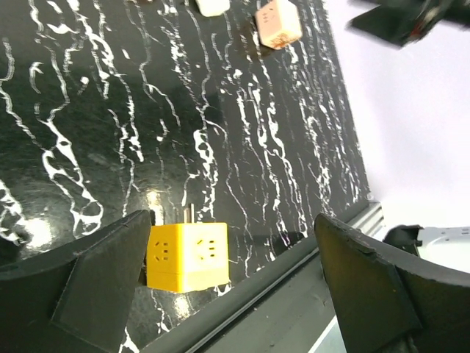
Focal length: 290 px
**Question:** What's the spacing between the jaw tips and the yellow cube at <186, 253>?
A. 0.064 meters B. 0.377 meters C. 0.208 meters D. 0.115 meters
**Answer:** D

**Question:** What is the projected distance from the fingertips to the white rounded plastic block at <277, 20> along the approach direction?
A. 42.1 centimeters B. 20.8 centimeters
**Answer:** A

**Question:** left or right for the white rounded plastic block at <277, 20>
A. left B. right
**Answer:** B

